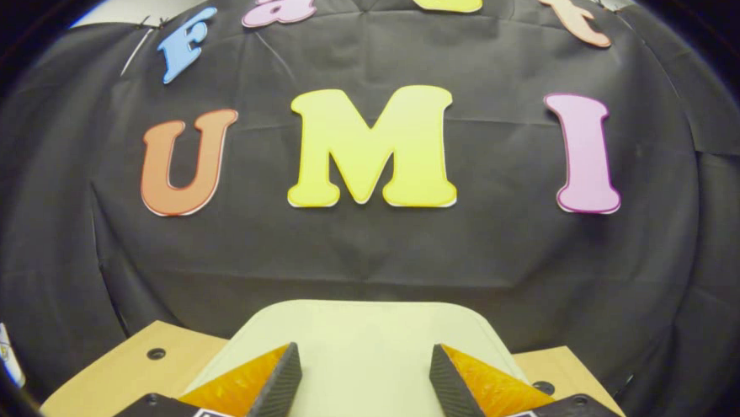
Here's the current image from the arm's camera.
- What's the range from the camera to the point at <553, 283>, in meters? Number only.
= 0.462
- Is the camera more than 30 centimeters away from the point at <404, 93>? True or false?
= true
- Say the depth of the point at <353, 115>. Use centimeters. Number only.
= 54.3
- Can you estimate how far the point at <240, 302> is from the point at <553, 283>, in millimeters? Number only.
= 725
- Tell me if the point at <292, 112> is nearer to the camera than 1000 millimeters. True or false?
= true
